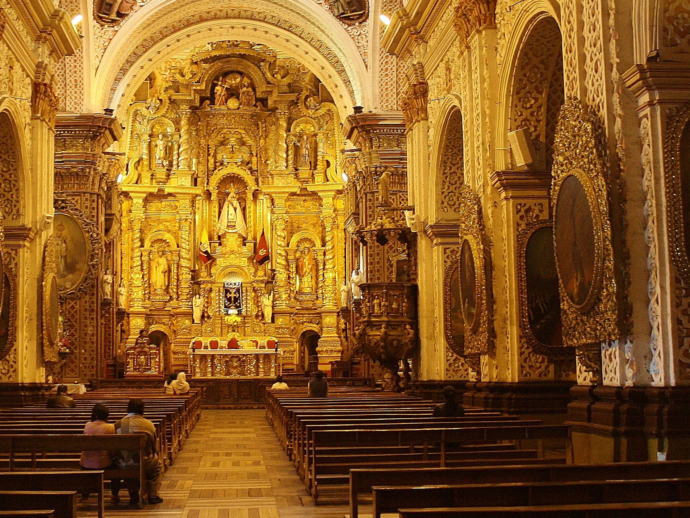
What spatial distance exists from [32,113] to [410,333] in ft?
25.5

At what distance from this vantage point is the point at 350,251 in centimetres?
3299

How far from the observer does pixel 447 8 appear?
1610 centimetres

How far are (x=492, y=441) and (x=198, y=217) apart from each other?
26361 millimetres

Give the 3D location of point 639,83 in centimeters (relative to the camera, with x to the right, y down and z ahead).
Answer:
(232, -139, 881)

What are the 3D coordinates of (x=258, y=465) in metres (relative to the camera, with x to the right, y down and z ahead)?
(-1.06, 2.50, 13.58)

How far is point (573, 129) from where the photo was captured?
9.91 metres

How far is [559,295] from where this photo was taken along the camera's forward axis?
11978mm

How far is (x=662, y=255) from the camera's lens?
8653 mm

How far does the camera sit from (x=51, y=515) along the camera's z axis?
459cm

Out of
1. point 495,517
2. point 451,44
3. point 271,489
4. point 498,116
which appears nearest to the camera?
point 495,517

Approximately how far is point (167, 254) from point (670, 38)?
28106 mm

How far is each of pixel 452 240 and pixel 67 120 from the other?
12.3 metres

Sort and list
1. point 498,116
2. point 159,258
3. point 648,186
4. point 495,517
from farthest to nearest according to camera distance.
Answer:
point 159,258 → point 498,116 → point 648,186 → point 495,517

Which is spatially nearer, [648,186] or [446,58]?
[648,186]

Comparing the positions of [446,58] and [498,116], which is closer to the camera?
[498,116]

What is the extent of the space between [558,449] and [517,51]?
454 centimetres

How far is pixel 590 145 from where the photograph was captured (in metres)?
9.41

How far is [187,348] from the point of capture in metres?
34.7

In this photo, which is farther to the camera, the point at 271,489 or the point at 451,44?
the point at 451,44

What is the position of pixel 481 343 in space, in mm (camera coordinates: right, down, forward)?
(1652, 1010, 13661)

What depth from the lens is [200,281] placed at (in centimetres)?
3557

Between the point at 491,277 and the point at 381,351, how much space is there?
269 inches
